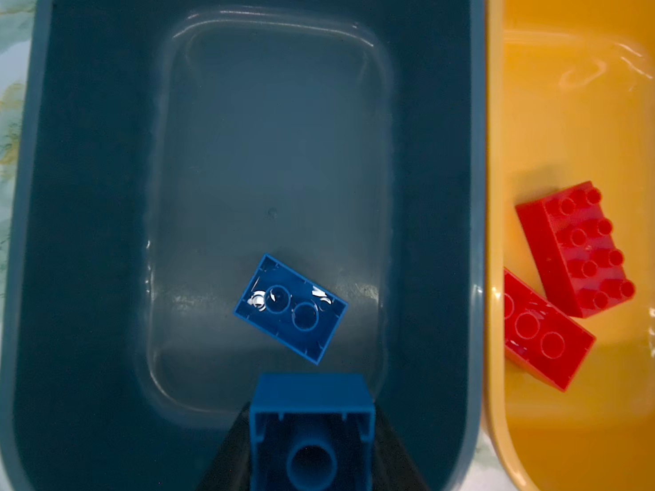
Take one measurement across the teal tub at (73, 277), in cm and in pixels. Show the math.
Real size ≈ 16.4 cm
Edge pixels: (9, 266), (482, 266)
Size in the image = 482 - 9 = 473 px
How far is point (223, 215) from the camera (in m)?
0.167
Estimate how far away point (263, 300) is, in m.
0.145
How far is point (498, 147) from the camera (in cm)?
11.3
